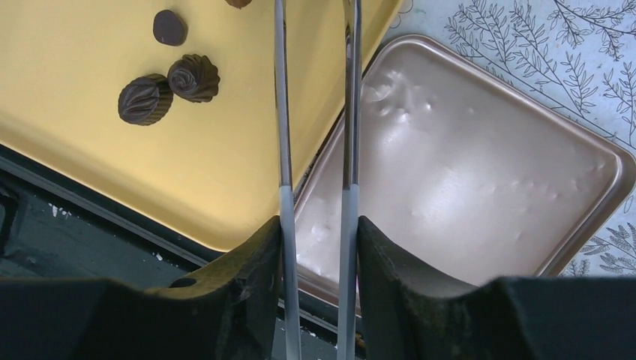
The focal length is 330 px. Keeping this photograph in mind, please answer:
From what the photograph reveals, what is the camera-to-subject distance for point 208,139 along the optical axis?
8.38 inches

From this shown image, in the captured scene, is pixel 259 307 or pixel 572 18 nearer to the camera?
pixel 259 307

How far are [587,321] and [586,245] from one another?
0.261 metres

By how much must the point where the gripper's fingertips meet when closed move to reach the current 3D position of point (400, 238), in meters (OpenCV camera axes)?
(0.057, 0.021, 0.083)

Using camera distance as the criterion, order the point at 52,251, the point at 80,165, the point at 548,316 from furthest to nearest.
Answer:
the point at 52,251 > the point at 80,165 > the point at 548,316

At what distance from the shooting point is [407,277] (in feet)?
0.253

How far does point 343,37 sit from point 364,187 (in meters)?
0.095

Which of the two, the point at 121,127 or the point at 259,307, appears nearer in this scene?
the point at 259,307

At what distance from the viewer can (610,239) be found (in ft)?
0.749

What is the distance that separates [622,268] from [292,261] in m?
0.256

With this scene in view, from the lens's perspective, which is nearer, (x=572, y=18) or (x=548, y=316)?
(x=548, y=316)

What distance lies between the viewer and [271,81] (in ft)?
0.658

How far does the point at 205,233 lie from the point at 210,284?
168 mm

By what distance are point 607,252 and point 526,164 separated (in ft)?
0.316

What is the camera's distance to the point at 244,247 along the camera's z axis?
104mm

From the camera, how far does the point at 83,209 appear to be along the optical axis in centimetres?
23.5

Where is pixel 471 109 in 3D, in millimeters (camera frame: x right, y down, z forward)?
(95, -47, 203)

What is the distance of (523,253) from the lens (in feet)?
0.763

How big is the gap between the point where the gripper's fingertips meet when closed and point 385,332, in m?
0.076

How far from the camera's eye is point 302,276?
0.244 meters

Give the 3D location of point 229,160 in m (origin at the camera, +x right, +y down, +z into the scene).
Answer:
(-0.061, -0.016, 0.217)

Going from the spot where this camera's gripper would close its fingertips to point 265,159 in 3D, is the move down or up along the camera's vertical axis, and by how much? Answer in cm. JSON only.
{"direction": "up", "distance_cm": 3.4}

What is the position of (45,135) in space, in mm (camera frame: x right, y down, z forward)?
(-185, -32, 215)

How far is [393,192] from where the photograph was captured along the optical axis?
222 mm

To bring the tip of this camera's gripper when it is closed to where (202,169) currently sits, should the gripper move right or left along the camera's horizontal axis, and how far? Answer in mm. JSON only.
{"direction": "left", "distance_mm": 80}

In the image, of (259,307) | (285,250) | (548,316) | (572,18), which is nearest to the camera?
(548,316)

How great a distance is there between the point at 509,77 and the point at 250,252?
0.190m
